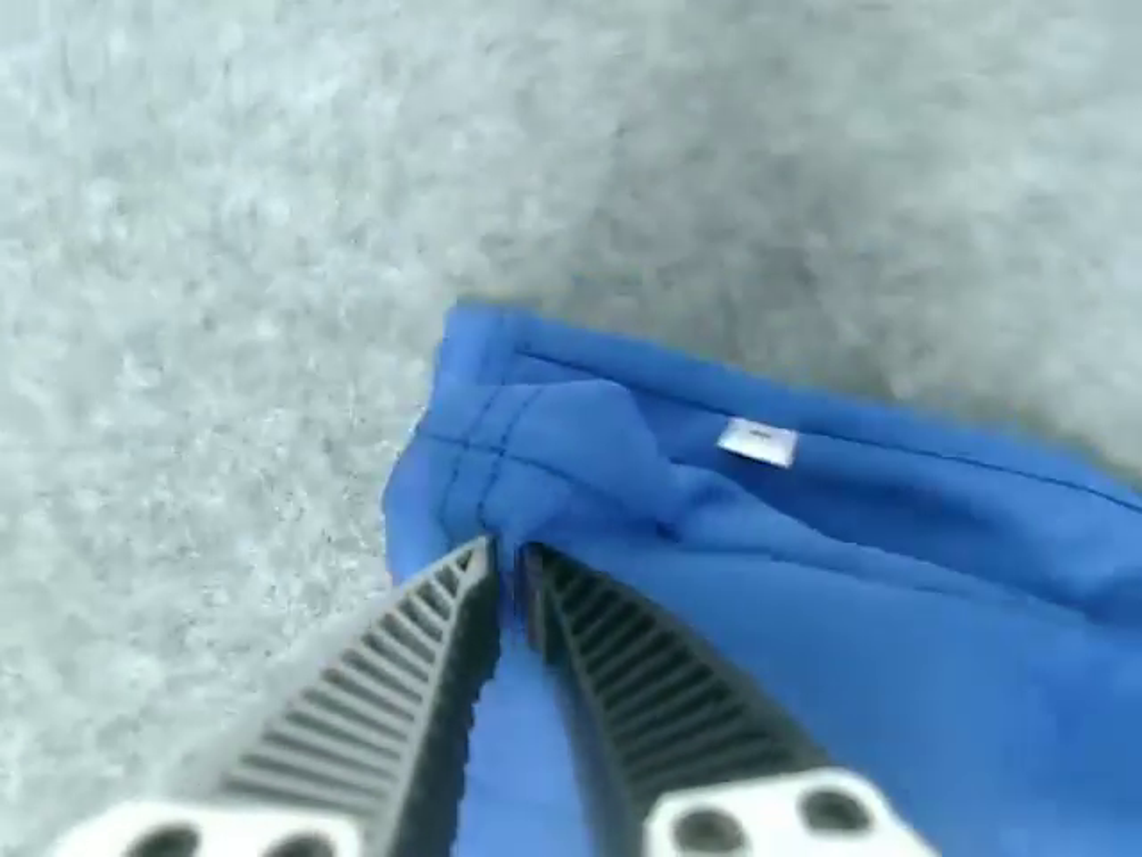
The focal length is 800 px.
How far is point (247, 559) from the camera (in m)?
0.19
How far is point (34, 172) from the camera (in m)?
0.19
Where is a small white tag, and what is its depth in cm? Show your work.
Position in the image: (759, 441)
Opposite edges: (722, 430), (794, 451)
Size in the image = sqrt((794 - 722)^2 + (451 - 430)^2) = 75 px
Actual size ≈ 1.5 cm
Depth = focal length * actual size / size in the image = 800 * 1.5 / 75 = 16.0 cm
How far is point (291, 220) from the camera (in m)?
0.19
